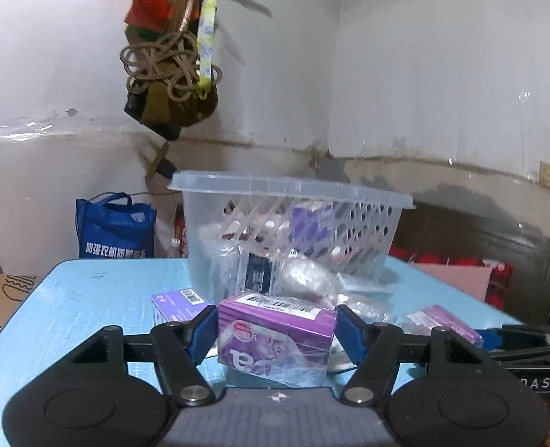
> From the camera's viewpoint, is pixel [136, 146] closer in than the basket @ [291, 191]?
no
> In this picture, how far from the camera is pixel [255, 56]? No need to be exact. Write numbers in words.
one hundred eight centimetres
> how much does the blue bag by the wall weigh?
can't tell from the photo
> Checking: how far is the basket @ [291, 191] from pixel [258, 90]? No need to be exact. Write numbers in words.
one hundred four centimetres
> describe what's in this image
A black gripper is at a purple and white package on a light blue table, with a translucent plastic basket and other small packages behind it and a blue bag near the wall.
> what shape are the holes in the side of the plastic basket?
slanted, elongated slots
